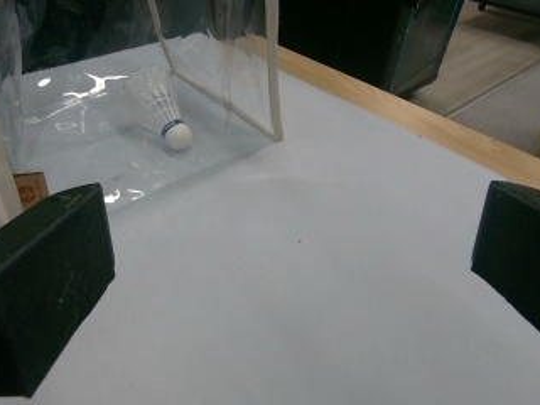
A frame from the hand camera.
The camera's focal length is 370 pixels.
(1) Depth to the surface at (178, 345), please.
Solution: About 21.6 cm
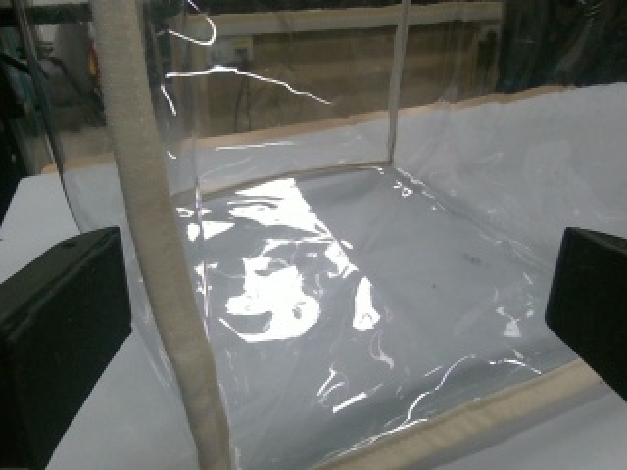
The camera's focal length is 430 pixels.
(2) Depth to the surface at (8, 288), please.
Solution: About 6.3 cm
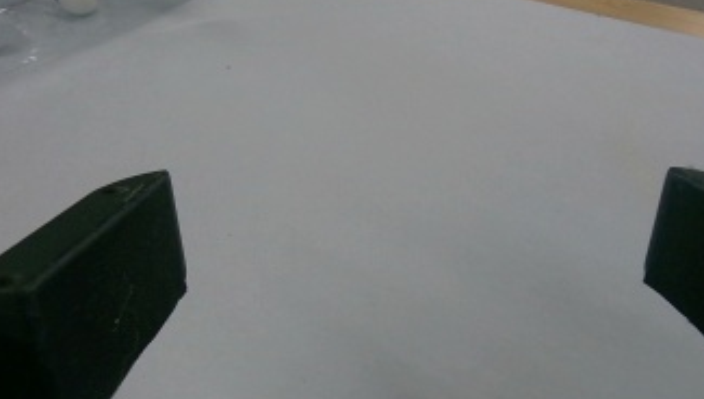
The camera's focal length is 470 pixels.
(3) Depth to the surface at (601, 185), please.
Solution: About 21.9 cm
